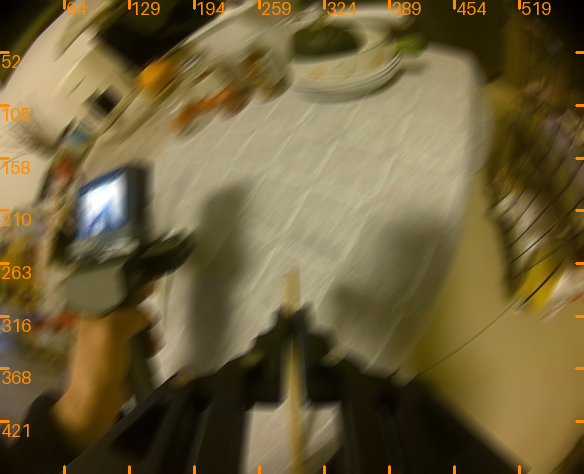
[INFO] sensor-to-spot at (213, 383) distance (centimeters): 6.8
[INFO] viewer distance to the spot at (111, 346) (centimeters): 10.7
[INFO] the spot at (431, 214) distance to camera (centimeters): 17.5
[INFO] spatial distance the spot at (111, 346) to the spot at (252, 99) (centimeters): 43.9
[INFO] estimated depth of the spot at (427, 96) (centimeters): 20.2
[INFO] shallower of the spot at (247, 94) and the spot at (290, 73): spot at (290, 73)
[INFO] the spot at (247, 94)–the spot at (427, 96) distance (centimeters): 32.9
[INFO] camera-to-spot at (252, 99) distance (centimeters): 34.9
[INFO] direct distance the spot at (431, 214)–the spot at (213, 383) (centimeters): 20.6
